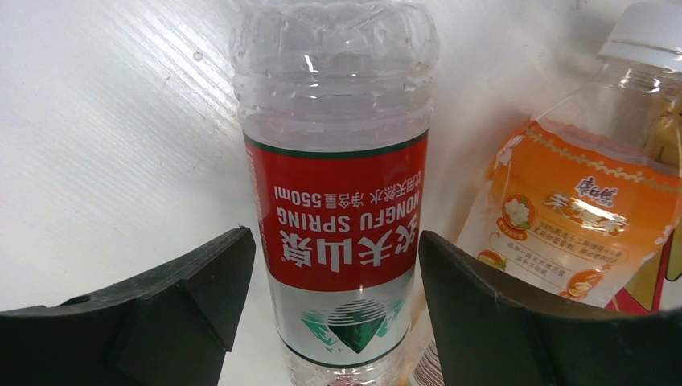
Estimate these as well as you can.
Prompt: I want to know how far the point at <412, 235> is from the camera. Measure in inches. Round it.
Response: 5

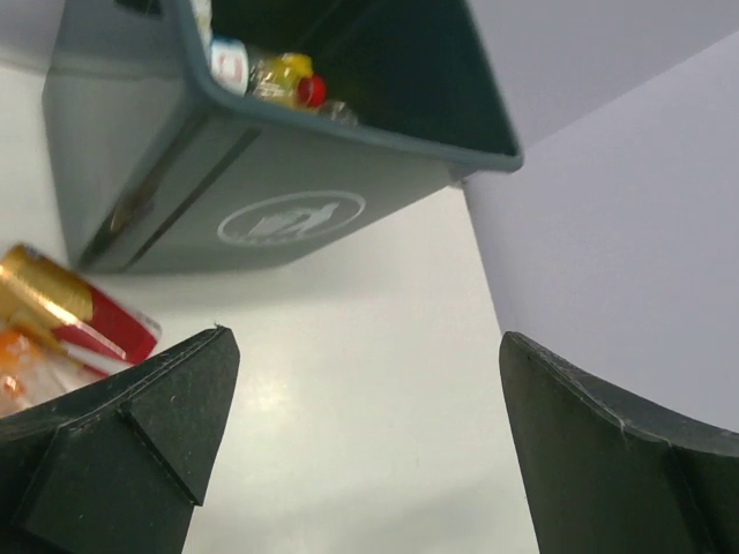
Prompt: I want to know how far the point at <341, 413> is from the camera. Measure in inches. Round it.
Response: 26

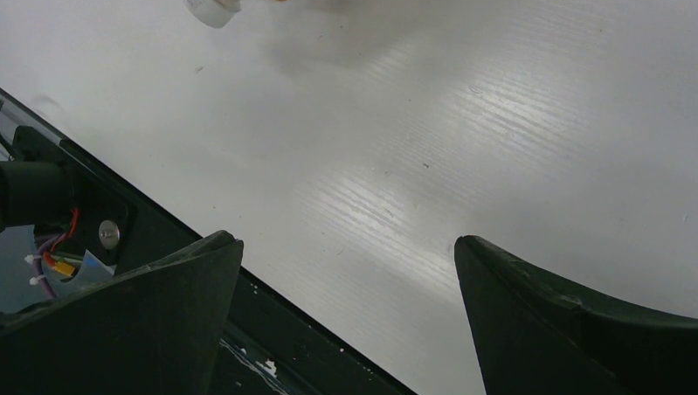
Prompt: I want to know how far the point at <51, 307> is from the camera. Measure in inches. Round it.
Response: 3

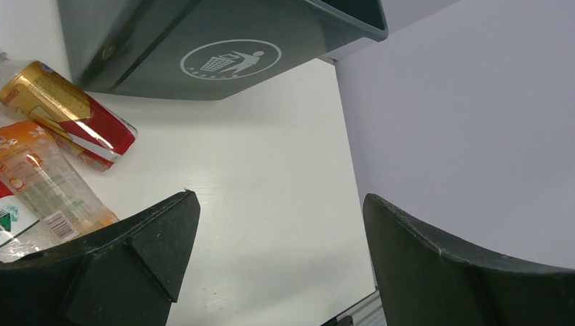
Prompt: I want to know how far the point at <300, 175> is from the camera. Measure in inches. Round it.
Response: 30

